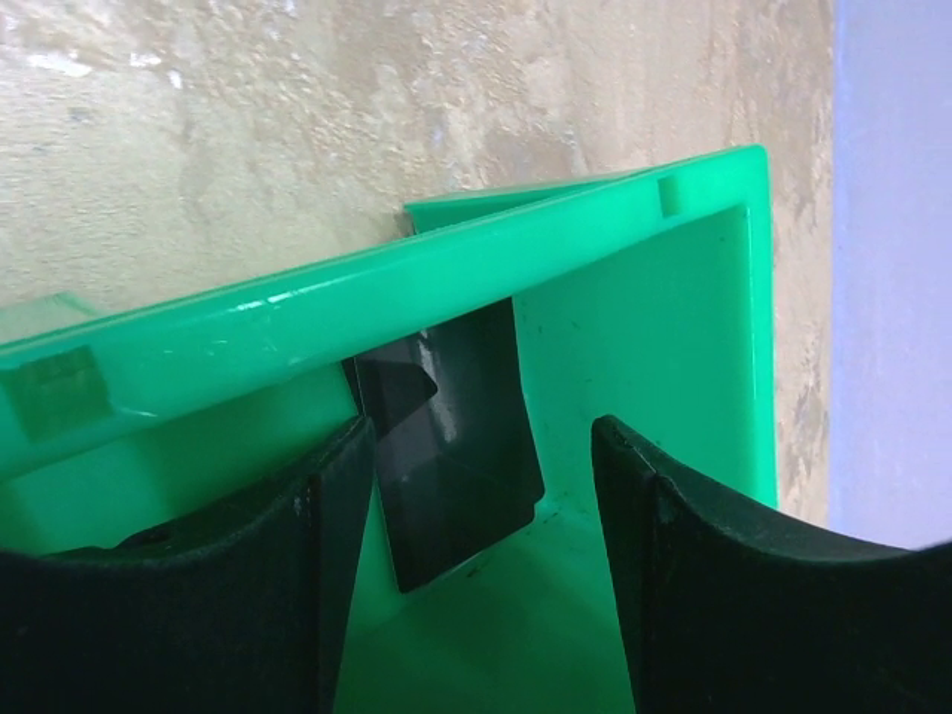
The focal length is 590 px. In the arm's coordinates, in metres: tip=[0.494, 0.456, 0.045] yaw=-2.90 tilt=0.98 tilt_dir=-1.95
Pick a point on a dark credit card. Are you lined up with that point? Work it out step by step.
Dark credit card: pixel (454, 446)
Spot straight below the gripper: (443, 415)
Error right in the picture ~ 0.004 m
Error up in the picture ~ -0.010 m
Picture right, in the arm's axes = (cos(yaw), sin(yaw)) = (cos(-2.90), sin(-2.90)) = (-0.971, -0.239)
Picture up, in the arm's axes = (-sin(yaw), cos(yaw)) = (0.239, -0.971)
Move = error right * picture right + error up * picture up = 0.004 * (-0.971, -0.239) + (-0.010) * (0.239, -0.971) = (-0.006, 0.009) m
Goal = tip + move = (0.494, 0.456) + (-0.006, 0.009) = (0.488, 0.465) m
Distance to move = sqrt((-0.006)**2 + 0.009**2) = 0.011 m
Lined up (within 0.02 m)? 0.011 < 0.02, so yes
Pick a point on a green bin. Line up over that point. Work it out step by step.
Green bin: pixel (699, 327)
Spot straight below the gripper: (443, 415)
Error right in the picture ~ 0.029 m
Error up in the picture ~ 0.026 m
Picture right, in the arm's axes = (cos(yaw), sin(yaw)) = (cos(-2.90), sin(-2.90)) = (-0.971, -0.239)
Picture up, in the arm's axes = (-sin(yaw), cos(yaw)) = (0.239, -0.971)
Move = error right * picture right + error up * picture up = 0.029 * (-0.971, -0.239) + 0.026 * (0.239, -0.971) = (-0.022, -0.032) m
Goal = tip + move = (0.494, 0.456) + (-0.022, -0.032) = (0.472, 0.424) m
Distance to move = sqrt((-0.022)**2 + (-0.032)**2) = 0.039 m
Lined up before moving (within 0.02 m)? 0.039 >= 0.02, so no
